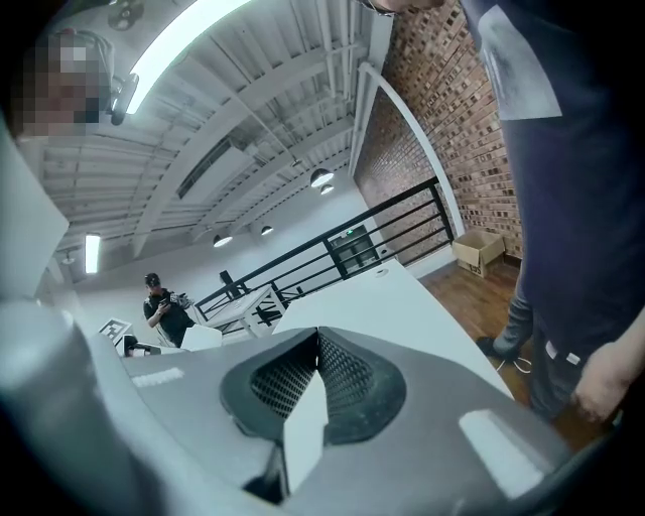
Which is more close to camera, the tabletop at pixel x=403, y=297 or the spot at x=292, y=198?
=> The tabletop at pixel x=403, y=297
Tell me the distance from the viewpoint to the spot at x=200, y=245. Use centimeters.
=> 329.3 centimeters
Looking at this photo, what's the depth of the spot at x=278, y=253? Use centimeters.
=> 458.4 centimeters
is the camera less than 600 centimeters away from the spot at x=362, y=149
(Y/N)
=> Y
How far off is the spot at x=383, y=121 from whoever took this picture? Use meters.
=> 1.580 meters
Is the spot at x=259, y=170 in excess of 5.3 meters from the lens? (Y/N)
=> N
